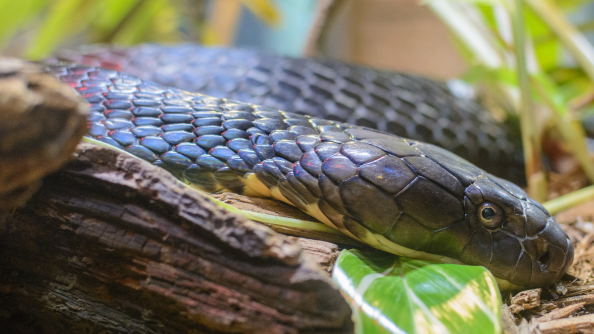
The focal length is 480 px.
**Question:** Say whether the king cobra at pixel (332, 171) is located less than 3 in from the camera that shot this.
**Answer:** no

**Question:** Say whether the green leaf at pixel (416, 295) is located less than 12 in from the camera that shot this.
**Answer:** yes

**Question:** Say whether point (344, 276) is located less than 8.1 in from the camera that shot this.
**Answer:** yes

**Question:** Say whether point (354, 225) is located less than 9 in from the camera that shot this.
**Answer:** yes

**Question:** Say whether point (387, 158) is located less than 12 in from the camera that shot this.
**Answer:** yes

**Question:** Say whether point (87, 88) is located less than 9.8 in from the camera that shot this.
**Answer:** yes

